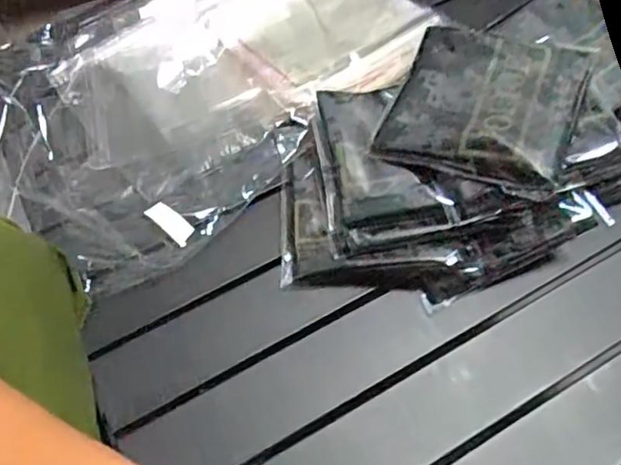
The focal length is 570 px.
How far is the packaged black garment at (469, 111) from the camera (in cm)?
42.0
